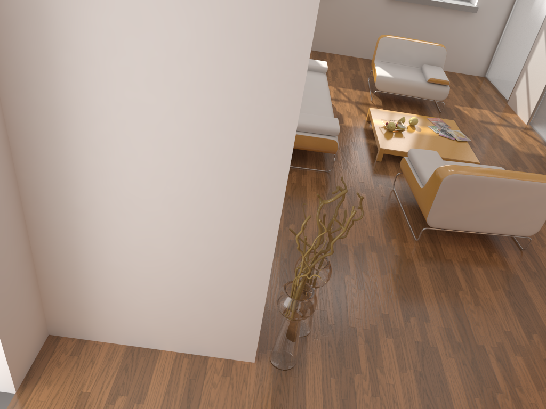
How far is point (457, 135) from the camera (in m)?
5.09
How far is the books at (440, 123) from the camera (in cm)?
533.2
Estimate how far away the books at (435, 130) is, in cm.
519.2
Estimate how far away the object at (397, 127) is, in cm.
501.4
